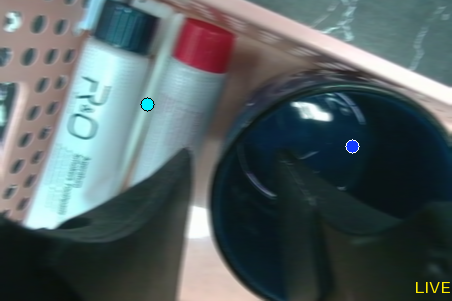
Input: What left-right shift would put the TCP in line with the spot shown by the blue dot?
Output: About 2.8 inches right, I think.
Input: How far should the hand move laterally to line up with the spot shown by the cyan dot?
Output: 1.4 inches left, more or less.
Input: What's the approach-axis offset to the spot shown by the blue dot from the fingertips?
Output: It's 1.1 inches.
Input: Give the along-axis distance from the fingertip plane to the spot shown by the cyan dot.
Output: Approximately 1.4 inches.
